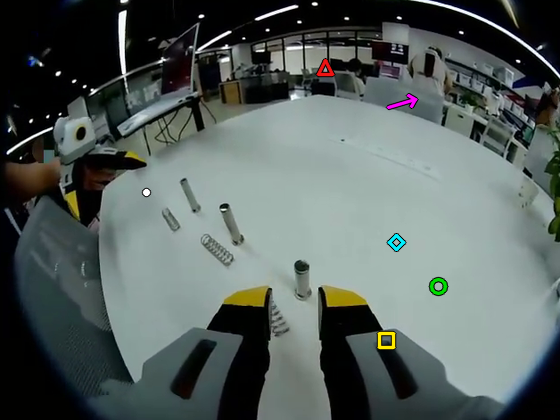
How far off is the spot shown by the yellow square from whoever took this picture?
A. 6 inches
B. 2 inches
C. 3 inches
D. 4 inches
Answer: B. 2 inches
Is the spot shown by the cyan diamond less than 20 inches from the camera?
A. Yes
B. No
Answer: A. Yes
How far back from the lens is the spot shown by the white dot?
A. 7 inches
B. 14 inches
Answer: B. 14 inches
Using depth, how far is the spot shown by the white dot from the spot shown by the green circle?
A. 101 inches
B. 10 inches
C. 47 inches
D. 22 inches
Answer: D. 22 inches
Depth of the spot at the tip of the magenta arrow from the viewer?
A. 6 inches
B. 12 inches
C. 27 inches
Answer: C. 27 inches
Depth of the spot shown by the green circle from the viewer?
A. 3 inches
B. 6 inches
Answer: B. 6 inches
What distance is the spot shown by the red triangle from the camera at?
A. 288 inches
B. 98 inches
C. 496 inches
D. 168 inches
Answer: D. 168 inches
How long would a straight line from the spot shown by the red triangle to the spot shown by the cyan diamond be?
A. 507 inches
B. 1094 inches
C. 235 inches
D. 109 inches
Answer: C. 235 inches
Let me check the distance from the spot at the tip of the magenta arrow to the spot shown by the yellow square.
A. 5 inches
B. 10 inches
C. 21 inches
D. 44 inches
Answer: D. 44 inches
